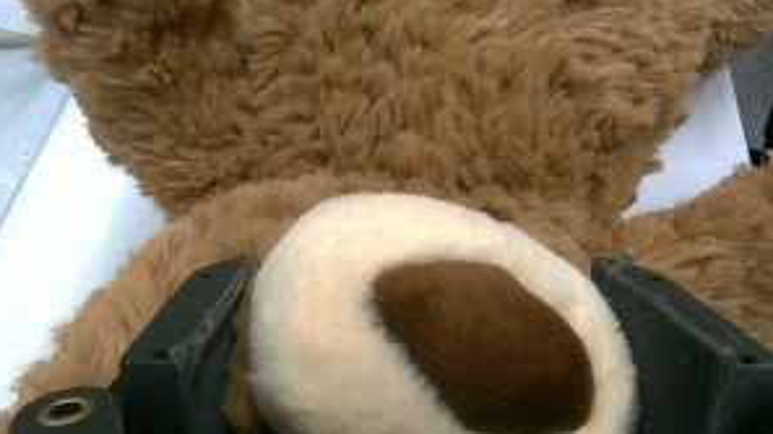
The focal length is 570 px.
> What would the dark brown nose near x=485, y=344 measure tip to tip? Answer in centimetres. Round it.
Roughly 3 centimetres.
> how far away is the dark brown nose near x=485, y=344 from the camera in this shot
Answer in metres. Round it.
Roughly 0.08 metres.
